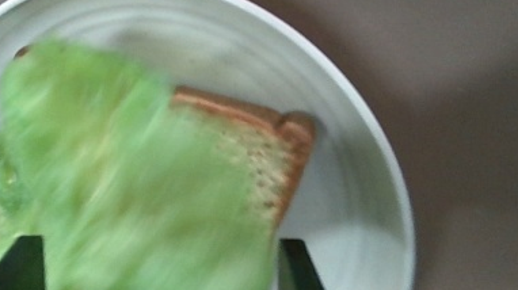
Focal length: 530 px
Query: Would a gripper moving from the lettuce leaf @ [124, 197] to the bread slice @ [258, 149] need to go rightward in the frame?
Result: yes
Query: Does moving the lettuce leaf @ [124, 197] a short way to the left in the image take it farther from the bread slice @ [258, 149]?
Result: yes
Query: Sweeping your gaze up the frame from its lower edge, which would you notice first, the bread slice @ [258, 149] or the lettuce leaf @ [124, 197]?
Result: the lettuce leaf
